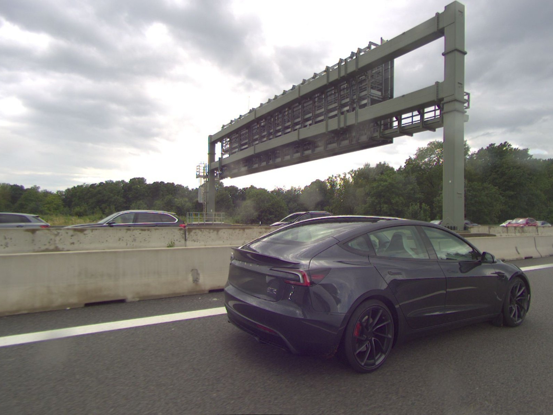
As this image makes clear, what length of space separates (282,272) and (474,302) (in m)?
4.83

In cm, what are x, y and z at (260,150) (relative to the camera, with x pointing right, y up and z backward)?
(-135, 452, -2809)

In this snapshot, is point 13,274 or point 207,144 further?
point 207,144

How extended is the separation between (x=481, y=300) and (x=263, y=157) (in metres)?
24.3

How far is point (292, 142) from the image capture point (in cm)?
2498

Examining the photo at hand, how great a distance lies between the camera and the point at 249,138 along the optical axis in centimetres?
3099

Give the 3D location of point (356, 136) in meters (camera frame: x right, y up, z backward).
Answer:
(4.65, 3.96, -20.18)

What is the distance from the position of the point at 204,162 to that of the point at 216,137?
3.03 m

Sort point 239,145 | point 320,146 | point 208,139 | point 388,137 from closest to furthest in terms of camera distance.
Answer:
1. point 388,137
2. point 320,146
3. point 239,145
4. point 208,139

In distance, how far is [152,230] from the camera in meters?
9.95

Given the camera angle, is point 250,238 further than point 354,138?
No

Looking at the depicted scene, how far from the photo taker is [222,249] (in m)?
3.80

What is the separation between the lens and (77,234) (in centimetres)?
882

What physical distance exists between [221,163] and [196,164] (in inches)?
198

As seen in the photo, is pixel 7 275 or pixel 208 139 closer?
pixel 7 275

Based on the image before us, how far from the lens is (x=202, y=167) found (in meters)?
37.0

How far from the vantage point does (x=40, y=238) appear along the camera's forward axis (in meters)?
8.38

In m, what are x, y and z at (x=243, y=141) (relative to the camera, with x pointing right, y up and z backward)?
(-3.25, 6.14, -32.93)

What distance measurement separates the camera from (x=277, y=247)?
291 cm

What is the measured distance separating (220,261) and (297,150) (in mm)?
24043

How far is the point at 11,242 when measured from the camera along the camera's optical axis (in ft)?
26.4

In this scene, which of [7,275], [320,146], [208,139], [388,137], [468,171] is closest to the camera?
[7,275]

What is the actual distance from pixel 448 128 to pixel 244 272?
13848 millimetres
